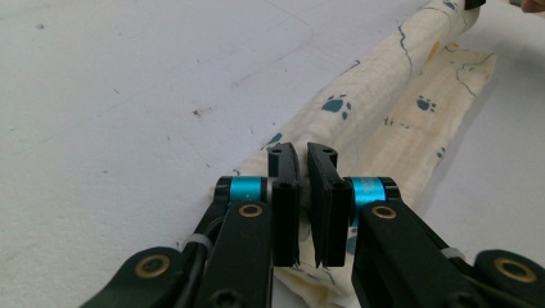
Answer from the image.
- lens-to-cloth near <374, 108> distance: 16.9 centimetres.
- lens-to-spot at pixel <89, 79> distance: 19.3 centimetres.
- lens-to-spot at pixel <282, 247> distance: 8.0 centimetres.
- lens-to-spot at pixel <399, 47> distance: 19.2 centimetres.
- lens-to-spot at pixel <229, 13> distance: 27.7 centimetres.
